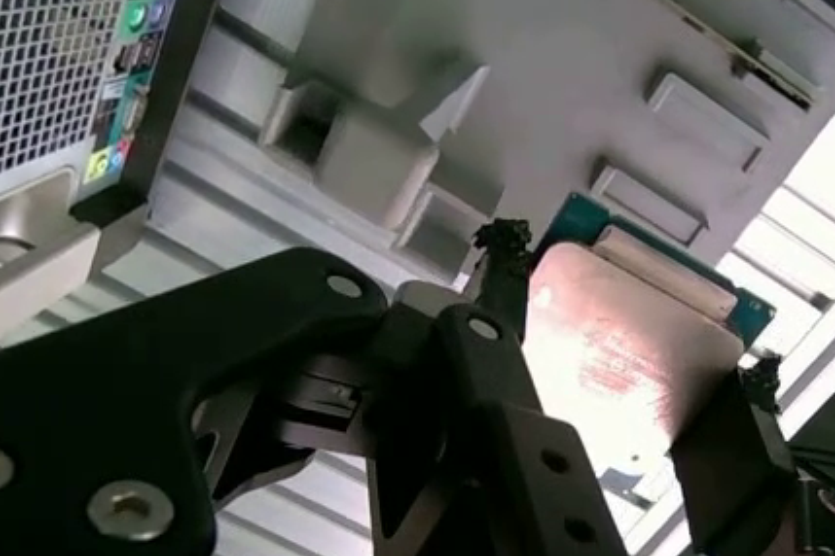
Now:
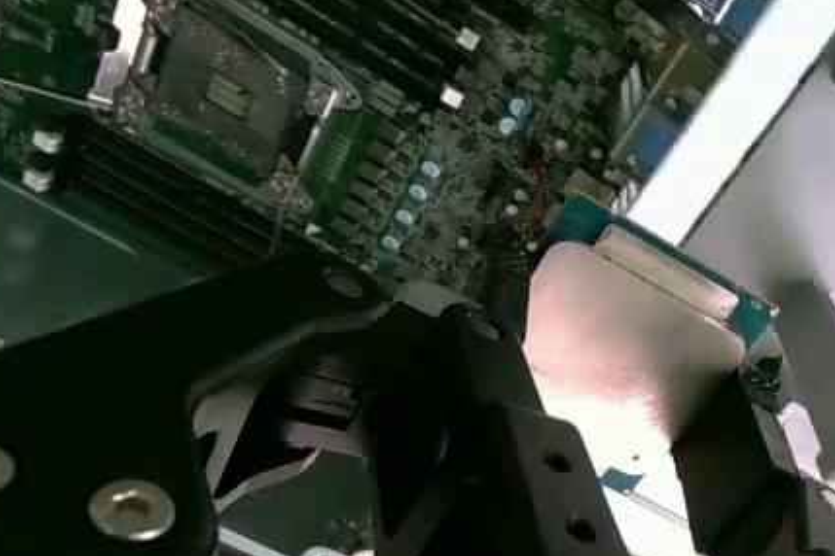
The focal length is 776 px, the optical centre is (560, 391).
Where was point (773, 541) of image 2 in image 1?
on the gripper
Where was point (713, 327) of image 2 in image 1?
moved
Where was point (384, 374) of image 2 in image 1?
on the gripper
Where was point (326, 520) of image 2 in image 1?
out of view
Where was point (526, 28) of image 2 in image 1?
out of view
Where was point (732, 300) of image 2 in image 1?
moved
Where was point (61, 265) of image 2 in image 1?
out of view
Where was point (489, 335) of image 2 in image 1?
on the gripper
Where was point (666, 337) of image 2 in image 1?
moved
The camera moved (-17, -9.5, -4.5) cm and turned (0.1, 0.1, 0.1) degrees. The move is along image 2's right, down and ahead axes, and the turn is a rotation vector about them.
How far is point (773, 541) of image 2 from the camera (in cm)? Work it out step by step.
Match in image 1: it moves with the camera, so can't triangulate
Depth by eye ≈ 11.4 cm
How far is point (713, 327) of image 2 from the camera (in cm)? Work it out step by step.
Match in image 1: it moved, so can't triangulate
Depth by eye ≈ 14.0 cm
